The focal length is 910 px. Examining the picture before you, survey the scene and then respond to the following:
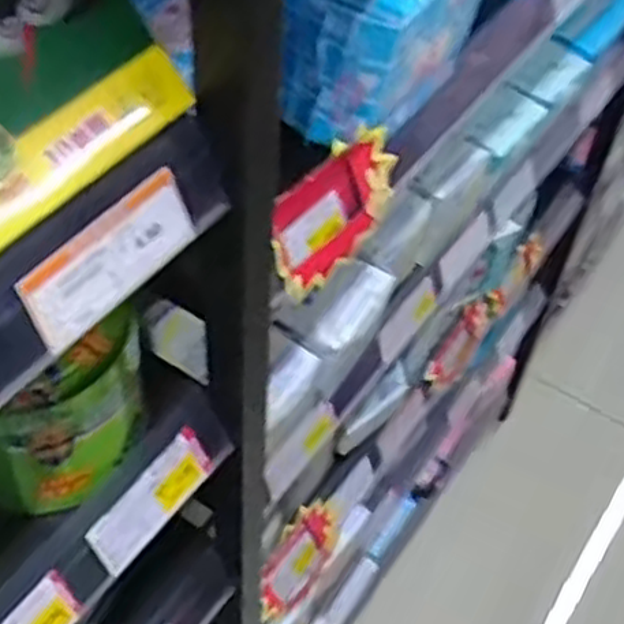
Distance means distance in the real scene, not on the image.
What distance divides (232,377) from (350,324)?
0.193 metres

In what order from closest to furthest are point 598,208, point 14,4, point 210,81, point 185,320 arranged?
point 14,4 < point 210,81 < point 185,320 < point 598,208

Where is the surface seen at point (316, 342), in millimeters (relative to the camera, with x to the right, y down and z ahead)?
(3, 25, 759)

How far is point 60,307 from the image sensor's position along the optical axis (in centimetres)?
38.5

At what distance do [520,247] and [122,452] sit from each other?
3.052 ft

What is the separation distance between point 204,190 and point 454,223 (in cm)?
60.8

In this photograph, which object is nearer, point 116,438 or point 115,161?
point 115,161

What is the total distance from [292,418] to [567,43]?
2.312 ft

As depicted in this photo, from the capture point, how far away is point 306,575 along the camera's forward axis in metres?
1.036

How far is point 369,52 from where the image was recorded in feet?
1.930

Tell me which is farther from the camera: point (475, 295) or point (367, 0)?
point (475, 295)

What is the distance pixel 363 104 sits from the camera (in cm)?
61.6

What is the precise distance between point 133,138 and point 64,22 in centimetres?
5.7

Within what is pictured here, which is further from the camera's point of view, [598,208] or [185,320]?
[598,208]

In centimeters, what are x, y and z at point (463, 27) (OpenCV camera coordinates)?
(11.5, -21.6, 70.0)

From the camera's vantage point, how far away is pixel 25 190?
14.49 inches

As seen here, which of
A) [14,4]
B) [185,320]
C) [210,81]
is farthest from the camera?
[185,320]

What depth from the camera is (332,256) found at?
2.096 ft

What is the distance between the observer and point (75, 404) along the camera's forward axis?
1.660 feet

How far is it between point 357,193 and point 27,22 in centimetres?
30.2

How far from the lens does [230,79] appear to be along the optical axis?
420 mm

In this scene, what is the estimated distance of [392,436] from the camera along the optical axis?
1.501 metres

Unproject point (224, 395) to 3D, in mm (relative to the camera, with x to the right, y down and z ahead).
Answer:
(-58, 55, 598)
